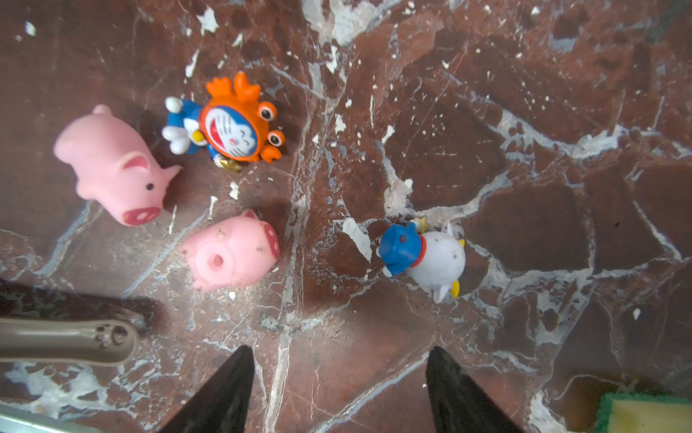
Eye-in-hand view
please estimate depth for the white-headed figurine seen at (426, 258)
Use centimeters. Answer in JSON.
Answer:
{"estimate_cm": 12.4}
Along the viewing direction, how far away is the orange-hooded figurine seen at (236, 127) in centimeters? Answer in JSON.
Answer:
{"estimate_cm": 10.5}
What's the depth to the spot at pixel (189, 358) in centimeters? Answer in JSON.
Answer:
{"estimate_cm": 13.9}
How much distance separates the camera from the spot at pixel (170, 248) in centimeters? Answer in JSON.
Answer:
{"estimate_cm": 13.3}
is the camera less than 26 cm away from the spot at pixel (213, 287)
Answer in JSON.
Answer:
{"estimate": true}
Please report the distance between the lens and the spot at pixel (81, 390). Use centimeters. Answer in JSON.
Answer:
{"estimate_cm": 13.5}
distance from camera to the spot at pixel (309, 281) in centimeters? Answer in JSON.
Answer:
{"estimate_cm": 14.3}
